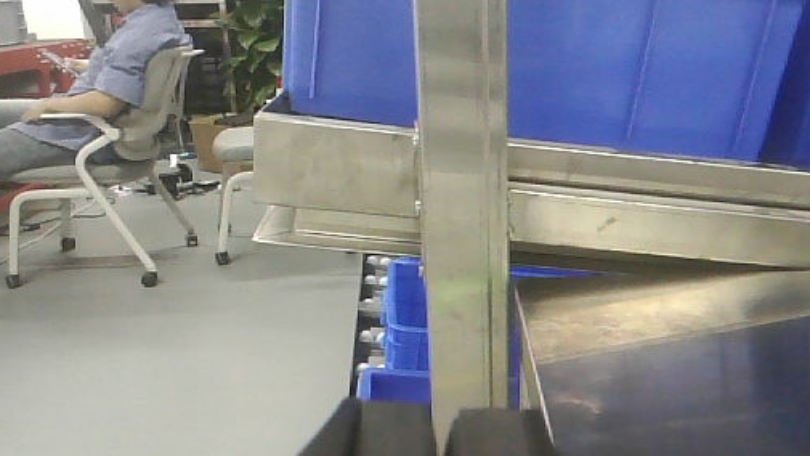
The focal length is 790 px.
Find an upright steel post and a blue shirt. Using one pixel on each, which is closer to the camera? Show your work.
Upright steel post: at (461, 161), depth ~ 56.7 cm
Blue shirt: at (127, 61), depth ~ 248.6 cm
Depths: 56.7 < 248.6
Closer: upright steel post
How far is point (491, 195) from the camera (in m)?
0.578
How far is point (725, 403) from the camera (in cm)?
42.9
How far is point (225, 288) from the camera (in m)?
2.488
